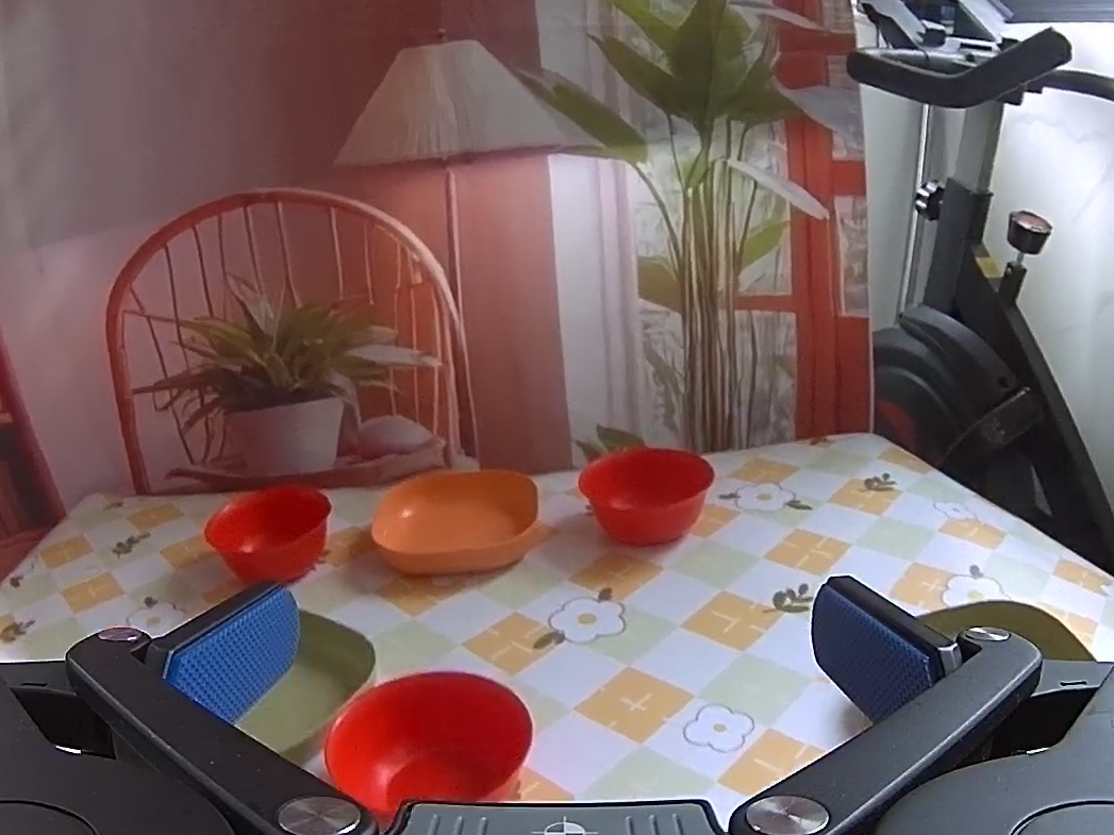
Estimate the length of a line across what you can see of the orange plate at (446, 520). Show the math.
Real span ≈ 14.9 cm
Edges: (371, 526), (537, 519)
Span in the image = √((537 − 371)² + (526 − 519)²) = 166 px
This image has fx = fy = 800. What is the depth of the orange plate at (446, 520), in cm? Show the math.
Depth = focal length × real span ÷ span in the image = 800 × 14.9 ÷ 166 = 71.8 cm
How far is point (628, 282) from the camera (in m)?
0.899
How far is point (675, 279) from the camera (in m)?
0.906
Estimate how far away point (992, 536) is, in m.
0.614
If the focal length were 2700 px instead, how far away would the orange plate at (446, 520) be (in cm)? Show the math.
Depth = focal length × real span ÷ span in the image = 2700 × 14.9 ÷ 166 = 242.3 cm
